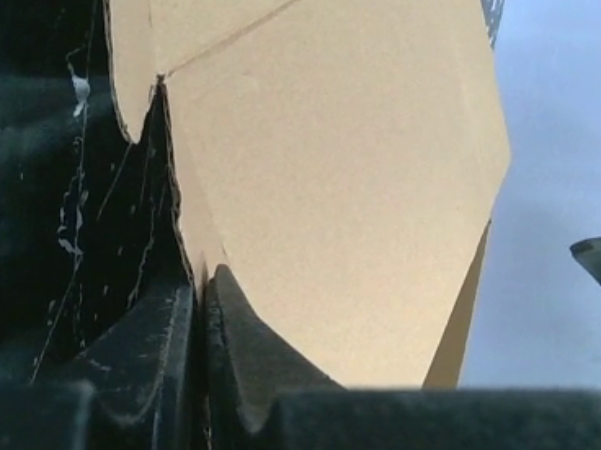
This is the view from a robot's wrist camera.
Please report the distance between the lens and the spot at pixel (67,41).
Looks like 12.5 centimetres.
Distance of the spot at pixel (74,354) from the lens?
Approximately 15.3 centimetres.
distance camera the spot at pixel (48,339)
Roughly 14.2 centimetres.
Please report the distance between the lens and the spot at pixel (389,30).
Approximately 27.9 centimetres.
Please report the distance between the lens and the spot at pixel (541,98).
Close to 78.4 centimetres.
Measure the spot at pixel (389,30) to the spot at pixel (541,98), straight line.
Looks like 56.3 centimetres.
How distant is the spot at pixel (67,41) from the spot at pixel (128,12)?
Close to 1.6 centimetres.
